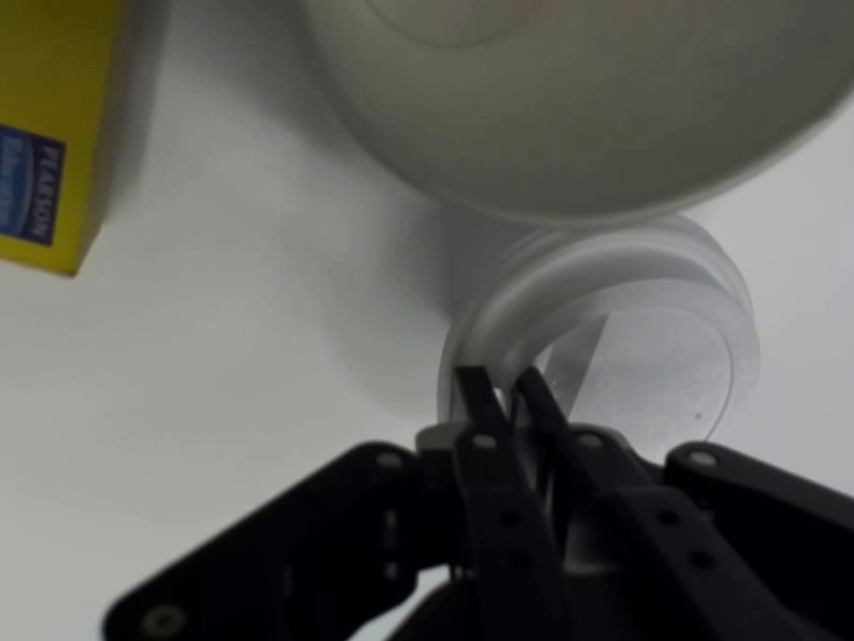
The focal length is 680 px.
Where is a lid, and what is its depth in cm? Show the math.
Position in the image: (615, 308)
Endpoints: (473, 303), (758, 353)
Size in the image = sqrt((758 - 473)**2 + (353 - 303)**2) = 289 px
True size ~ 7.4 cm
Distance from the camera = focal length * true size / size in the image = 680 * 7.4 / 289 = 17.4 cm
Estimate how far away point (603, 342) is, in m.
0.164
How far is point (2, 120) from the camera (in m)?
0.149
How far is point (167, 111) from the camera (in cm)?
19.2
